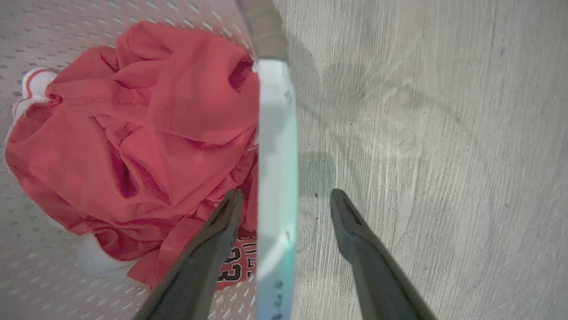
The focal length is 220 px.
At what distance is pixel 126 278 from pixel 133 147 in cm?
12.7

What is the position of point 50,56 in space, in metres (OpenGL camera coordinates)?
(-0.205, 0.090, -0.181)

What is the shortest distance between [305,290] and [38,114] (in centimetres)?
32.2

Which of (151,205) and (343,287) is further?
(343,287)

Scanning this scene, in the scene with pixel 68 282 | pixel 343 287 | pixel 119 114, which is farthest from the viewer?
pixel 343 287

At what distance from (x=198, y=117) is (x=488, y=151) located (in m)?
0.259

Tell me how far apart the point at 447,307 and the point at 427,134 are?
19.4 centimetres

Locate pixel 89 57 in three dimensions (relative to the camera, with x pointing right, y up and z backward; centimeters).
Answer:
(-15.3, 8.0, -16.7)

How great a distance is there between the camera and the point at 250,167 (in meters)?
0.183

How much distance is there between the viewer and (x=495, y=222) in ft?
0.688

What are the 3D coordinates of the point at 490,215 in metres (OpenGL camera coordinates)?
(0.208, -0.057, -0.209)

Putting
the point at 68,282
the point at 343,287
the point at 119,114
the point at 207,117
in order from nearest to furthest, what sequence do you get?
1. the point at 207,117
2. the point at 119,114
3. the point at 68,282
4. the point at 343,287

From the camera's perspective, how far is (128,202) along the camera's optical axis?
0.559 ft

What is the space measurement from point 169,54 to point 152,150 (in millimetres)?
67

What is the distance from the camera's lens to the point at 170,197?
0.171 metres

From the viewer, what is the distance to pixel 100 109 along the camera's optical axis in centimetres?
16.1

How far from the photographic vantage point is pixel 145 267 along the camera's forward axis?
185mm

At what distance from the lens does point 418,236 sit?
223 mm

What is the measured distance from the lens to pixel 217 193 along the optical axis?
0.183m

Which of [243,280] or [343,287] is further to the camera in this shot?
[343,287]

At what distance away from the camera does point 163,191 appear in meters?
0.170
